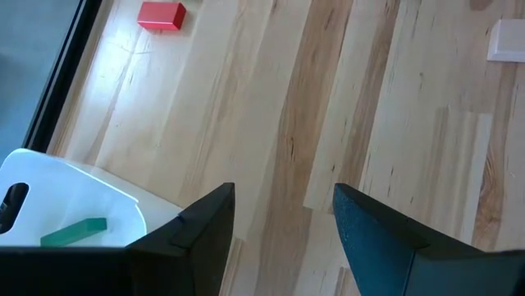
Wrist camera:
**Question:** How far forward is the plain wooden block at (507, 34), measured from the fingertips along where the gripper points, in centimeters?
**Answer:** 13.2 cm.

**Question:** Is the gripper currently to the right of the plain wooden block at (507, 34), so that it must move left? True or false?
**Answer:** False.

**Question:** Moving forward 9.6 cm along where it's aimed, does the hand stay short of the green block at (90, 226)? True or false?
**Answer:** True.

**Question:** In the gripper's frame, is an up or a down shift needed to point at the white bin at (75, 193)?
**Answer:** Down.

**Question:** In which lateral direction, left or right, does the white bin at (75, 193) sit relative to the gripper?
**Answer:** Left.

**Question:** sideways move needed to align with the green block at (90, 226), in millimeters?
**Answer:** Left: 205 mm.

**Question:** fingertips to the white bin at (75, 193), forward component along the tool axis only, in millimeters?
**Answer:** 193 mm.

